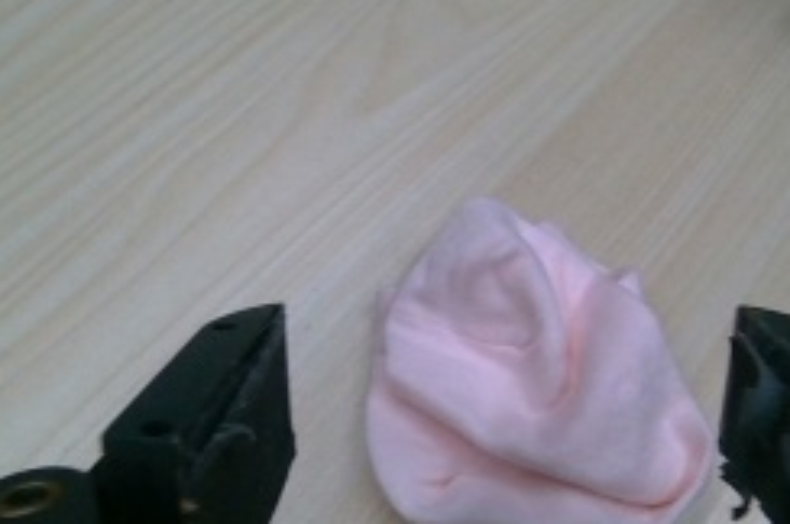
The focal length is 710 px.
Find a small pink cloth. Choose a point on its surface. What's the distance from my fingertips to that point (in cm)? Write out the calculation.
Where the fingertips would meet: pixel (510, 364), depth ≈ 11.4 cm
Small pink cloth: pixel (542, 438), depth ≈ 18.1 cm
Forward = object depth − fingertip depth = 18.1 − 11.4 = 6.7 cm
Right of the fingertips ≈ 1.4 cm
Down from the fingertips ≈ 2.4 cm
Straight-line distance = √(forward² + right² + down²) = √(6.7² + 1.4² + 2.4²) = 7.3 cm
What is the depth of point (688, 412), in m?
0.187
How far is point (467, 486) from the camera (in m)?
0.176
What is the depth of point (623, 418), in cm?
18.5
